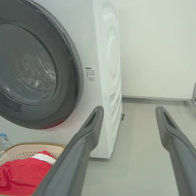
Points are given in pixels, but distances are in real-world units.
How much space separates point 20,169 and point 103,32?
566 mm

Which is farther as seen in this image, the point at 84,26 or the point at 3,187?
the point at 3,187

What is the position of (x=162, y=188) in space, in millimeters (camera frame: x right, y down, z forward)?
(254, 366, 474)

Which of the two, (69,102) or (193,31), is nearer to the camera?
(69,102)

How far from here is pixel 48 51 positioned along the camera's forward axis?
45.1 cm

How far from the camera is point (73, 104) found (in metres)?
0.475

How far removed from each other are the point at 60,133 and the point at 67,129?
46 mm

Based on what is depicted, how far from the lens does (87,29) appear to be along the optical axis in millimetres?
401

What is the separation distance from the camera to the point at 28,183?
0.502m

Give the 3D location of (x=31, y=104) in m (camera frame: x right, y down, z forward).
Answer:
(-0.259, 0.026, 0.585)

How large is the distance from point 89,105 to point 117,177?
1.120ft

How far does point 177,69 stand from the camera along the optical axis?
0.879 m

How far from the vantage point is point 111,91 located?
60.0 centimetres

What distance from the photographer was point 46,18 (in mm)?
388

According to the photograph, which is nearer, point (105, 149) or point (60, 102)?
point (60, 102)

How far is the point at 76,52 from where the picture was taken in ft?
1.435

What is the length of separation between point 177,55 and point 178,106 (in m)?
0.428
